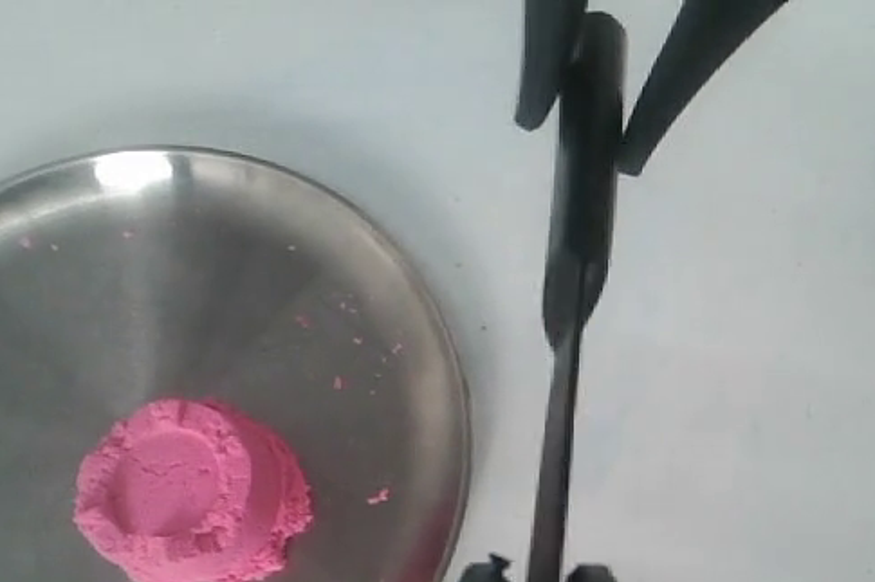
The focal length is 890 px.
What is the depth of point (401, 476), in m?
0.36
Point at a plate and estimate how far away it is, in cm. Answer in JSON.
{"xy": [60, 269], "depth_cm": 38.3}
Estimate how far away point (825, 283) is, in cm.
38.7
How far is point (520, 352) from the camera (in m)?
0.38
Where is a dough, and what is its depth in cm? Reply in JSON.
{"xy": [186, 494], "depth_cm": 32.2}
